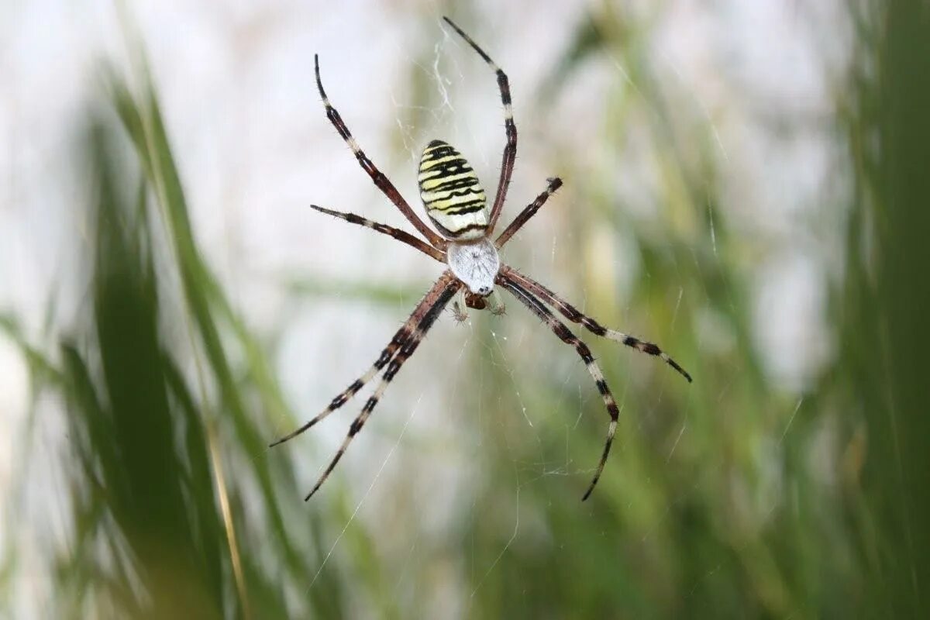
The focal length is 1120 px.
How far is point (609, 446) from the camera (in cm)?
9.2
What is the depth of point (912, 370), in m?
0.067
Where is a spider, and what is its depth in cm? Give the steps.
Position in the image: (464, 263)
Opposite edges: (446, 18), (583, 497)
Apparent span = sqrt((583 - 446)**2 + (497 - 18)**2) = 498 px
Physical span ~ 4.3 cm
Distance = focal length * physical span / apparent span = 1120 * 4.3 / 498 = 9.7 cm
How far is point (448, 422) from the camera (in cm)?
9.5
